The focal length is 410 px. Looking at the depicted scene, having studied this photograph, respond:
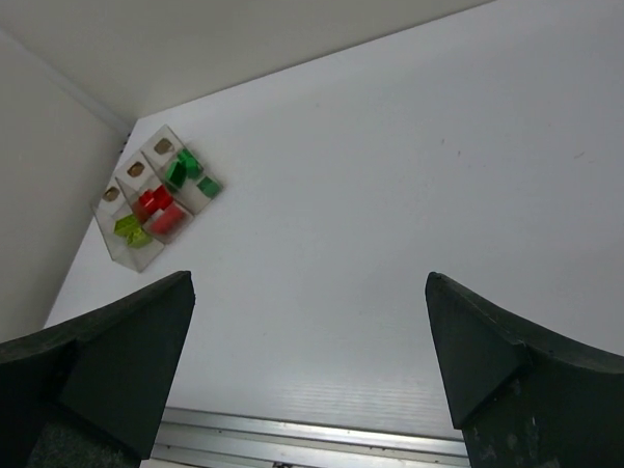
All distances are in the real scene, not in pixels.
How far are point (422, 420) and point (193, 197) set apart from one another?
1.910 feet

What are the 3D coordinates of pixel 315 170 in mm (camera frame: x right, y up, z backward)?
(6, 108, -696)

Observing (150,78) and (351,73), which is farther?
(150,78)

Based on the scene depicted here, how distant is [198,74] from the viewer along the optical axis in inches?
37.15

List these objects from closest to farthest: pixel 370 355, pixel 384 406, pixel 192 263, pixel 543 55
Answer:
pixel 384 406, pixel 370 355, pixel 543 55, pixel 192 263

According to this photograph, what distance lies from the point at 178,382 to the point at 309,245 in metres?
0.285

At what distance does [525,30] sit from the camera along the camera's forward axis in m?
0.632

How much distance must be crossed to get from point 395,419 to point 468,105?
459mm

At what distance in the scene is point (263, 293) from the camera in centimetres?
62.2

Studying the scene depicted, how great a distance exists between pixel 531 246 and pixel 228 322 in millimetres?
431

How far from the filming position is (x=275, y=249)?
0.651 metres

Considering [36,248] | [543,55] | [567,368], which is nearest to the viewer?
[567,368]

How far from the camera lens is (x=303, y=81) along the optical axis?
83.8 cm

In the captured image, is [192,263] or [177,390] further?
[192,263]

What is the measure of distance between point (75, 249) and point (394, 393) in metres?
0.852

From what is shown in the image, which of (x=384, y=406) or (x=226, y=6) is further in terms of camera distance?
(x=226, y=6)

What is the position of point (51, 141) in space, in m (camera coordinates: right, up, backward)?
(-0.616, 0.218, -0.969)

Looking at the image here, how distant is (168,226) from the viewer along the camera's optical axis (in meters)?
0.771

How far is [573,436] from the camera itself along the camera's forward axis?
0.202ft

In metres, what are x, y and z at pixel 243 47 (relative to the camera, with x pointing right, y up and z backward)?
(-0.145, 0.396, -0.861)

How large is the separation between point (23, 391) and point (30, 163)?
1052mm

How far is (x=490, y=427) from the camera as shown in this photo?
0.092 metres

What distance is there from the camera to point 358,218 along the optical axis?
1.985 ft
